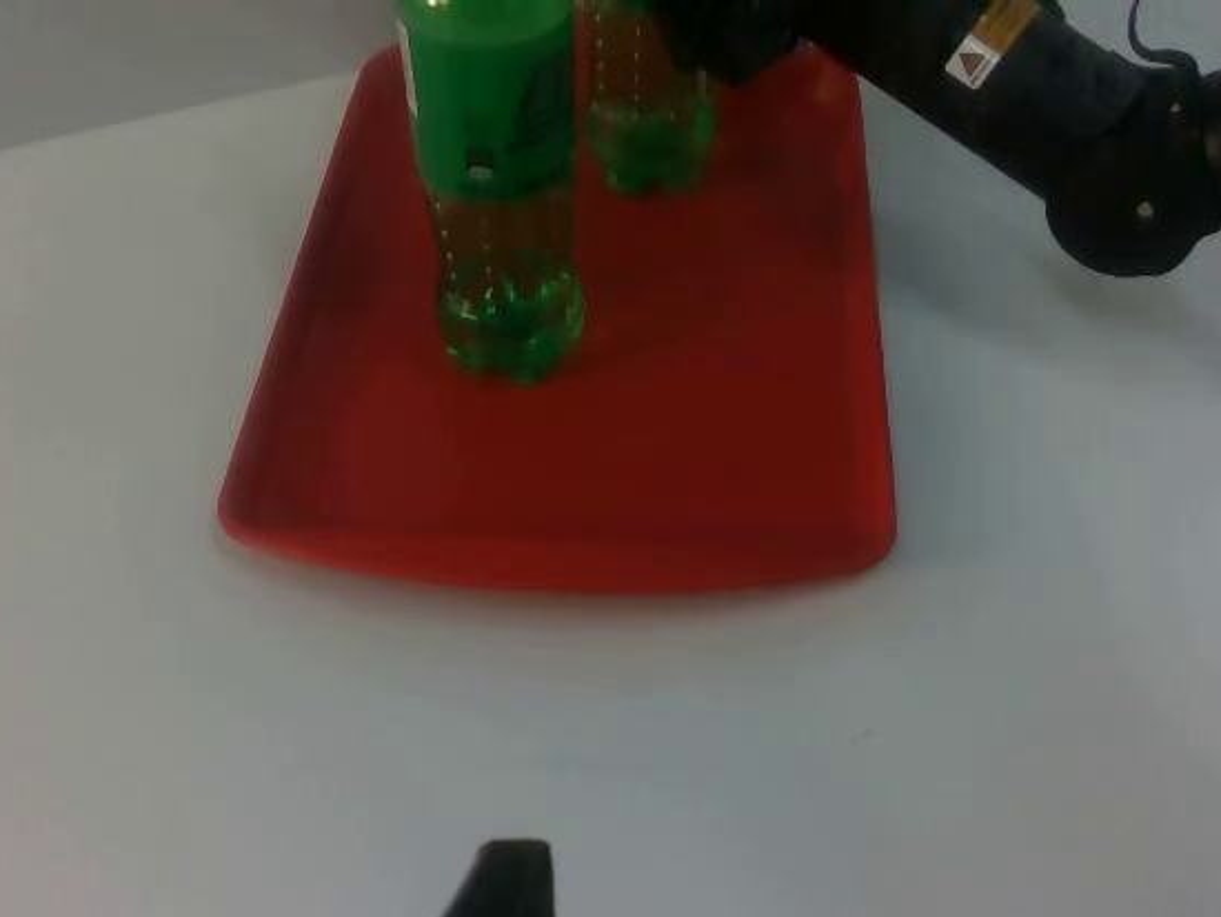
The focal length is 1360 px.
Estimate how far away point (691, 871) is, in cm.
43.0
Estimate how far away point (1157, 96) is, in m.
0.50
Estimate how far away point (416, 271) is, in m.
0.62
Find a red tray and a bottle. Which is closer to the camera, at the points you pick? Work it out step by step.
Red tray: at (702, 454), depth ≈ 54.4 cm
Bottle: at (485, 61), depth ≈ 45.4 cm
Depths: 45.4 < 54.4
Closer to the camera: bottle
